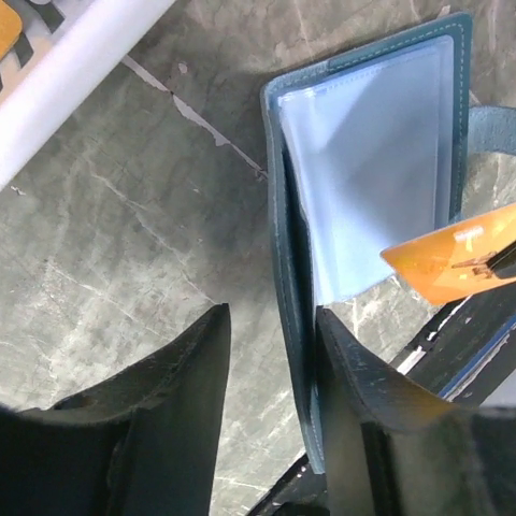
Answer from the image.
If the camera pans left, does the open card holder @ (374, 161) leave the frame earlier or later than whatever is at the centre right now? earlier
The yellow-gold card @ (471, 258) would fall on which page of a book spread, left or right, if the image is printed as-is? right
Scanning the camera image from right to left, does the yellow-gold card @ (471, 258) show up later than the gripper? no
